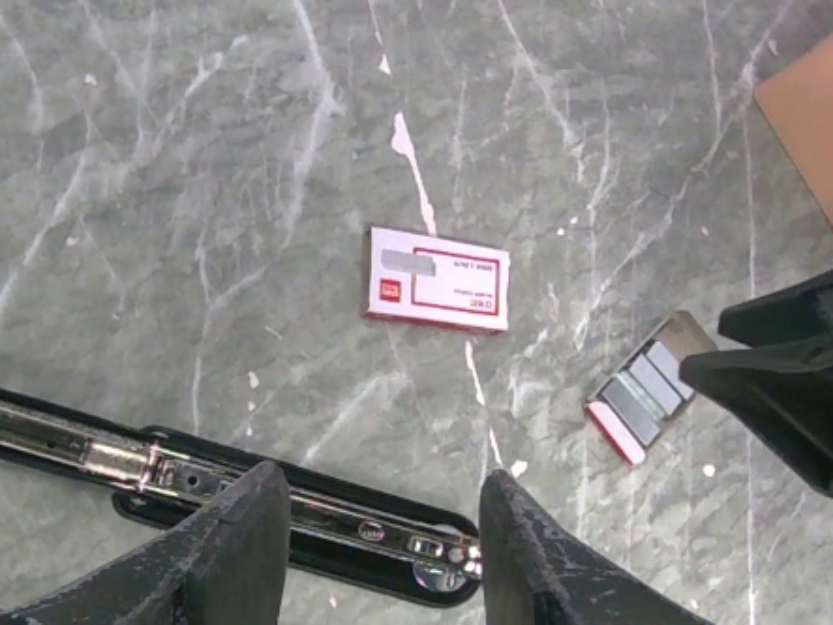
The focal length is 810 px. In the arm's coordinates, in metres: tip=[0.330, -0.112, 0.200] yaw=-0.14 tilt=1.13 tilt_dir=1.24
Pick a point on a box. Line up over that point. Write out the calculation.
Box: pixel (438, 276)
Spot straight below the gripper: (222, 517)
Error right in the picture ≈ 0.087 m
Error up in the picture ≈ 0.108 m
Picture right, in the arm's axes = (cos(yaw), sin(yaw)) = (cos(-0.14), sin(-0.14)) = (0.990, -0.140)
Picture up, in the arm's axes = (-sin(yaw), cos(yaw)) = (0.140, 0.990)
Move = error right × picture right + error up × picture up = 0.087 × (0.990, -0.140) + 0.108 × (0.140, 0.990) = (0.101, 0.095) m
New position = tip + move = (0.330, -0.112) + (0.101, 0.095) = (0.431, -0.017) m
Distance to move = √(0.101² + 0.095²) = 0.139 m
Lined up before moving (within 0.02 m)? 0.139 ≥ 0.02, so no
